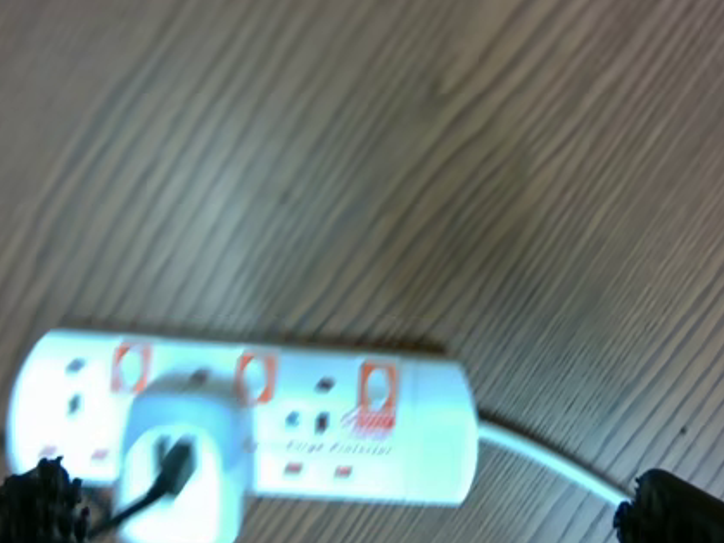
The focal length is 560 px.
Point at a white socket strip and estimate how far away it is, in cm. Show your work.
Location: (308, 422)
Edge pixels: (7, 435), (474, 469)
Span in the image = sqrt((474 - 7)^2 + (469 - 435)^2) = 468 px
Actual span ≈ 20.6 cm
Distance from the camera = focal length * actual span / span in the image = 560 * 20.6 / 468 = 24.6 cm
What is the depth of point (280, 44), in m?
0.25
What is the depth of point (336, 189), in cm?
26.0
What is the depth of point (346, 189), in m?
0.26
